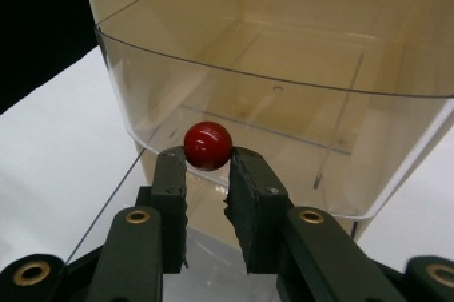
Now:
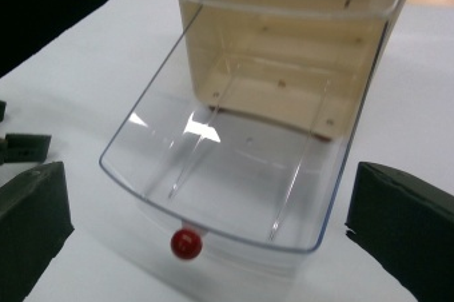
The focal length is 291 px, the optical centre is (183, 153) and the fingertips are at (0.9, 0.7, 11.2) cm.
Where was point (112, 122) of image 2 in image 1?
[66, 221]
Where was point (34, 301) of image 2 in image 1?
out of view
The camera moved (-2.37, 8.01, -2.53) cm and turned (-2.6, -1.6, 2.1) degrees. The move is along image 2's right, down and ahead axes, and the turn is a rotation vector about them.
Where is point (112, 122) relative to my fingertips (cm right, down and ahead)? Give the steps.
In image 1: (66, 221)
Lens distortion: small
With the camera's turn undone = (66, 221) rotated by (2.6, 1.6, -2.1) degrees = (79, 211)
Disparity in y = 211 - 122 = 89 px
Pixels from centre = 211 - 153 = 58 px
Depth = (focal length * move down - pixels from centre * move ahead) / disparity = (291 * 8.01 - 58 * (-2.53)) / 89 = (2330.91 - (-146.74)) / 89 = 2477.65 / 89 = 27.8 cm
Right of the camera = (x - centre x) * depth / focal length = (112 - 183) * 27.8 / 291 = -6.8 cm
Down from the camera = (y - centre y) * depth / focal length = (122 - 153) * 27.8 / 291 = -3.0 cm
Offset = (right, down, depth) - fingertips = (-6.8, -3.0, 27.8) - (0.9, 0.7, 11.2) = (-7.7, -3.7, 16.6) cm
Between the fingers? no
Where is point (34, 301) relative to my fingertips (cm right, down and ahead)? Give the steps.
In image 1: out of view, so can't triangulate
Estimated depth ~ 18.3 cm
Right of the camera ~ -9.5 cm
Down from the camera ~ 9.4 cm
Offset = (right, down, depth) - fingertips = (-9.5, 9.4, 18.3) - (0.9, 0.7, 11.2) = (-10.4, 8.7, 7.1) cm
Between the fingers? no
